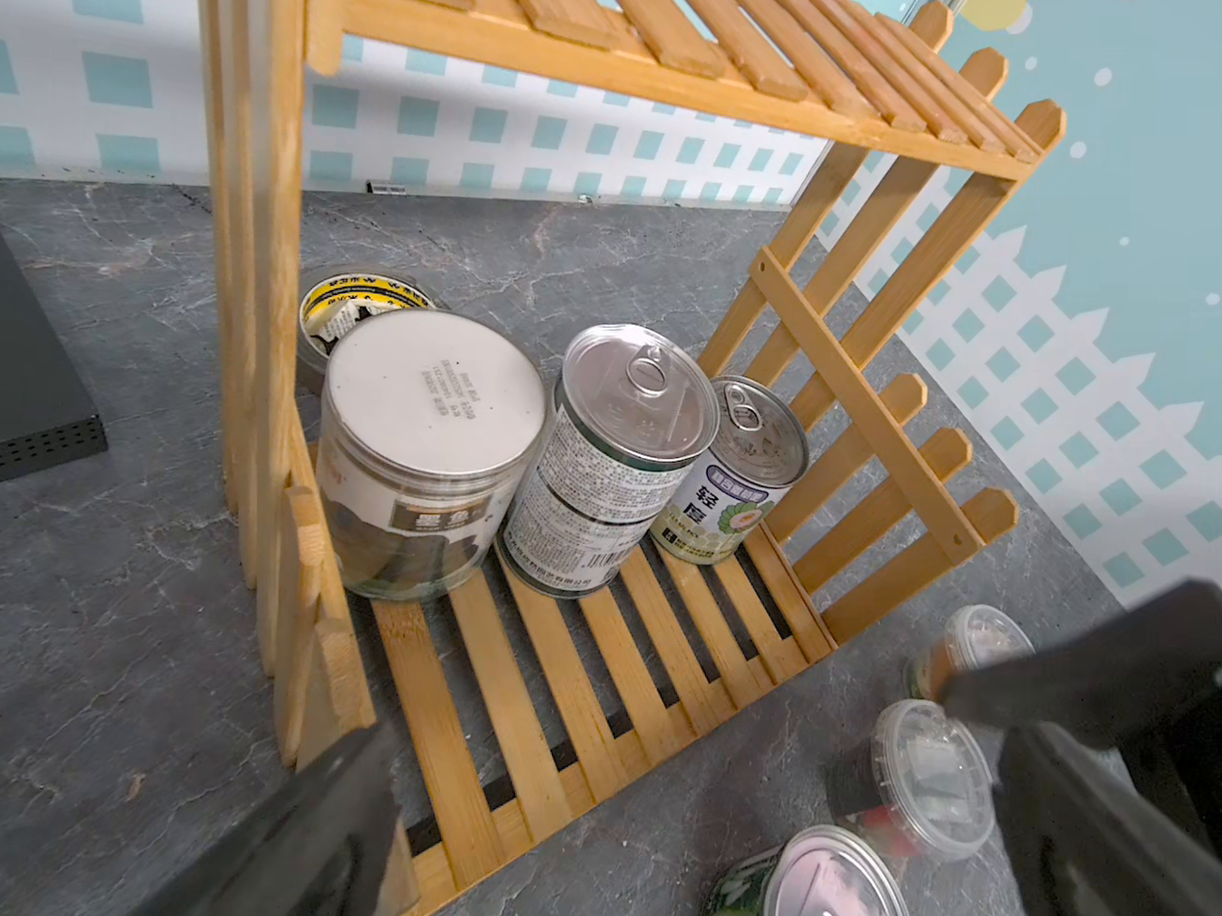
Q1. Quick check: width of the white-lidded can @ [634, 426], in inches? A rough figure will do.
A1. 2

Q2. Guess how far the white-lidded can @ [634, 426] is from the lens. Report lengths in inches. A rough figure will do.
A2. 10

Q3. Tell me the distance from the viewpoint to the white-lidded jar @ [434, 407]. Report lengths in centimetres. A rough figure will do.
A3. 24

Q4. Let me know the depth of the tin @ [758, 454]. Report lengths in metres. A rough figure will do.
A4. 0.35

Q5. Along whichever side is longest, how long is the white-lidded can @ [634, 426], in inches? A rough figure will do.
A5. 5

